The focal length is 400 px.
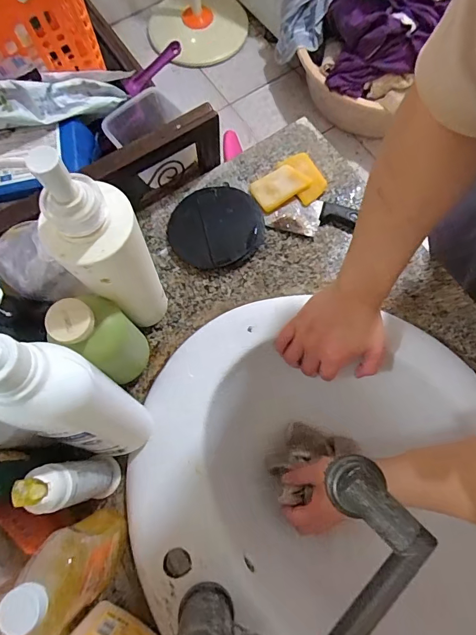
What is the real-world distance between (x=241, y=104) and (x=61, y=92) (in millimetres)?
1127

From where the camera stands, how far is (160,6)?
1.607 m

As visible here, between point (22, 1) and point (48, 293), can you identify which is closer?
point (48, 293)

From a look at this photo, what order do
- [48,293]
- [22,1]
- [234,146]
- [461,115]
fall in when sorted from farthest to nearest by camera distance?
[234,146] > [22,1] > [48,293] > [461,115]

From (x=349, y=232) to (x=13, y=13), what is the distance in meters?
0.489

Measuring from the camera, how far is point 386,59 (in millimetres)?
1154

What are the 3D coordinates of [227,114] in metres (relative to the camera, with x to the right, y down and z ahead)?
(-0.038, -0.754, 1.487)

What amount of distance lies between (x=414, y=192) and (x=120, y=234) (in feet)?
0.820

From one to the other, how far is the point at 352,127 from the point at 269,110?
33.6cm

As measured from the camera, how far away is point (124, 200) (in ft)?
1.088

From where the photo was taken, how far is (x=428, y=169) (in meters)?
0.326

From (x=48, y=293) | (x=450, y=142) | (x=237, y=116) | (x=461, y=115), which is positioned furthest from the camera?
(x=237, y=116)

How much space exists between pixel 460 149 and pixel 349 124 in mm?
1173

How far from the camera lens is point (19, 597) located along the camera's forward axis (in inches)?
11.01

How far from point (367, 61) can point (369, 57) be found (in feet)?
0.038

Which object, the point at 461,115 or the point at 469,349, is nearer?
the point at 461,115

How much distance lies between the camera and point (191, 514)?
44.7cm

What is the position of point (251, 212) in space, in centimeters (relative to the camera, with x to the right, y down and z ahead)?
(1.9, -14.2, 53.9)

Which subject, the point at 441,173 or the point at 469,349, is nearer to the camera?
the point at 441,173

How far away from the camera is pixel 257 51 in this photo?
1549 millimetres

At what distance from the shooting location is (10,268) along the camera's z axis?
0.404m

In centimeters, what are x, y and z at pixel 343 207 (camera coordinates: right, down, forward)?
(14.3, -15.1, 54.6)

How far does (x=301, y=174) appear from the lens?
0.546m
